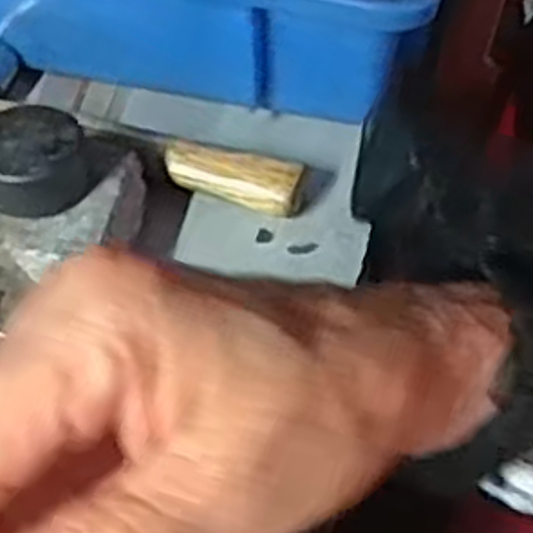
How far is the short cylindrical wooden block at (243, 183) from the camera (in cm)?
41.8
